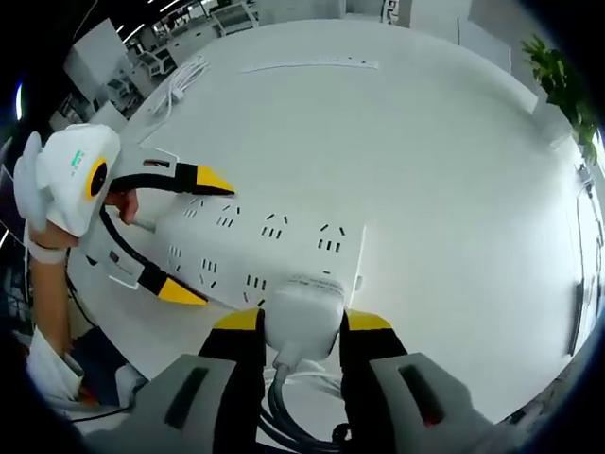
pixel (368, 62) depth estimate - 28.6 centimetres
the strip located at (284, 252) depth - 14.8 centimetres
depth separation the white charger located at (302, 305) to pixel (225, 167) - 13.2 centimetres
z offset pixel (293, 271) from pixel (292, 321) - 5.2 centimetres
